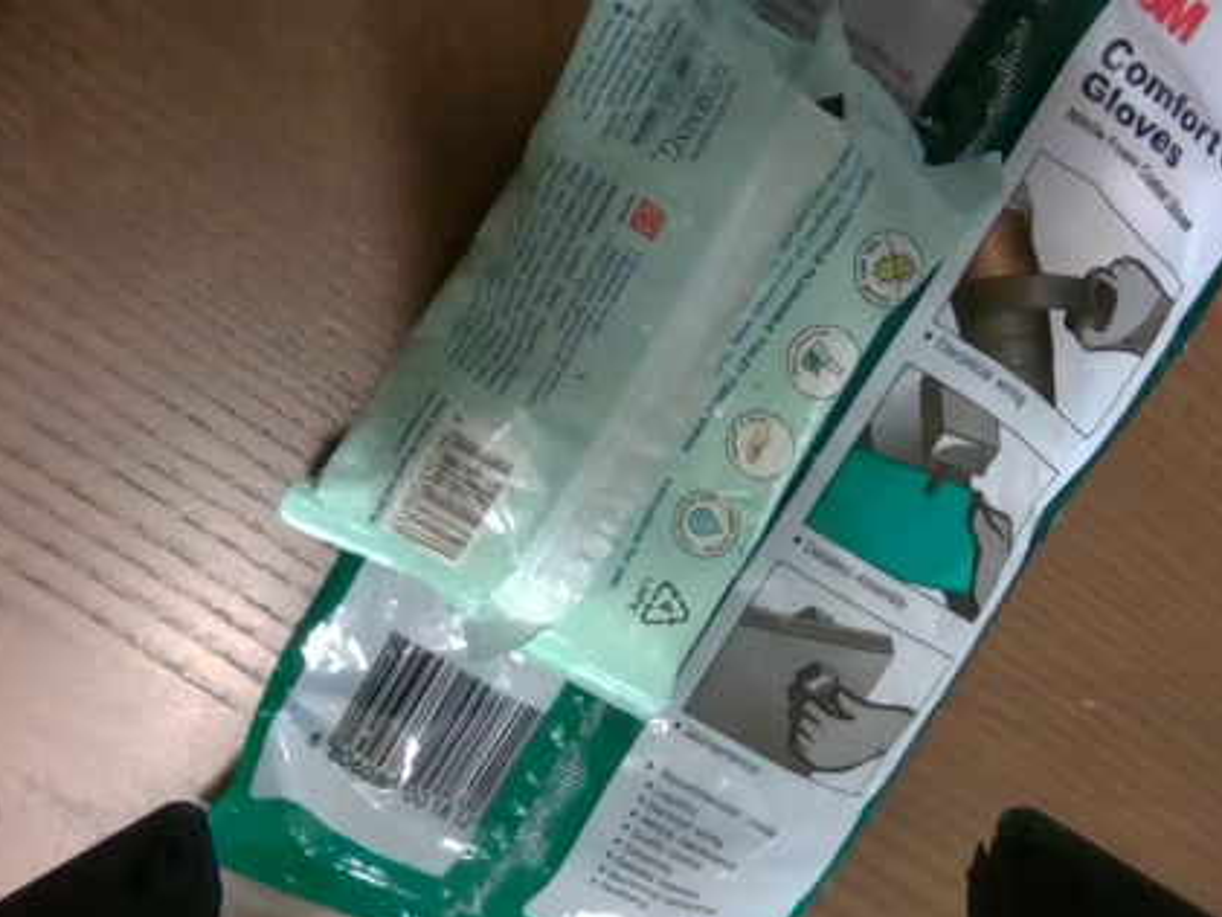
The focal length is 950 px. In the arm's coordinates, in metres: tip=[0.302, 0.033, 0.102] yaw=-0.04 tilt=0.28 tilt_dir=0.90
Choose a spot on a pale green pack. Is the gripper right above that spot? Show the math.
Pale green pack: at (715, 230)
Where the gripper would land: (510, 602)
Gap right in the image: about 0.033 m
Gap up in the image: about 0.066 m
Image right, in the arm's axes = (cos(yaw), sin(yaw)) = (cos(-0.04), sin(-0.04)) = (0.999, -0.040)
Image up, in the arm's axes = (-sin(yaw), cos(yaw)) = (0.040, 0.999)
Move = gap right * image right + gap up * image up = 0.033 * (0.999, -0.040) + 0.066 * (0.040, 0.999) = (0.036, 0.065) m
Goal = tip + move = (0.302, 0.033) + (0.036, 0.065) = (0.338, 0.098) m
Distance to move = sqrt(0.036^2 + 0.065^2) = 0.074 m
Lined up (within 0.02 m)? 0.074 >= 0.02, so no
